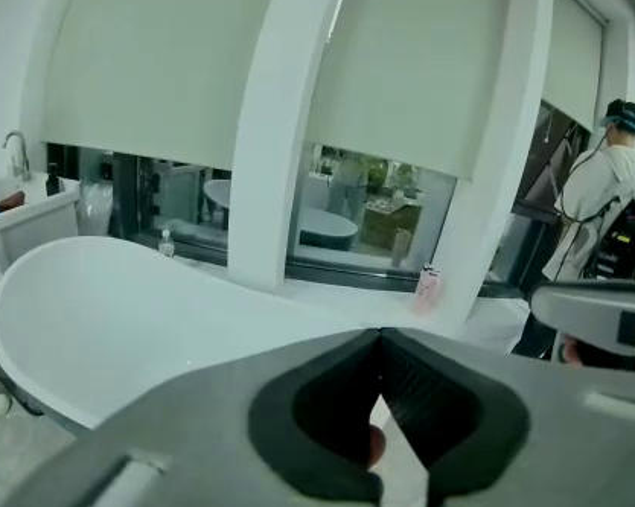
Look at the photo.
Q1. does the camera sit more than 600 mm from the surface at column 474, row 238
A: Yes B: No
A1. A

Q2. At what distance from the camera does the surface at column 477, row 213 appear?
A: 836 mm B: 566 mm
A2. A

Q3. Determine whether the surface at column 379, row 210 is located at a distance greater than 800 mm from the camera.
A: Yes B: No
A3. A

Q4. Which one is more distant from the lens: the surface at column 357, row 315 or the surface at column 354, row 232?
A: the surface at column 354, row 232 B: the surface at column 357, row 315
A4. A

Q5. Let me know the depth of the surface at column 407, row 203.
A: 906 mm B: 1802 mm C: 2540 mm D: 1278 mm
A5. D

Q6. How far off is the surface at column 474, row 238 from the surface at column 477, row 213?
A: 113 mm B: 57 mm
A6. A

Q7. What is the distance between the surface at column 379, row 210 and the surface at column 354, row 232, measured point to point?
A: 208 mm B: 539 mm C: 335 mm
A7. A

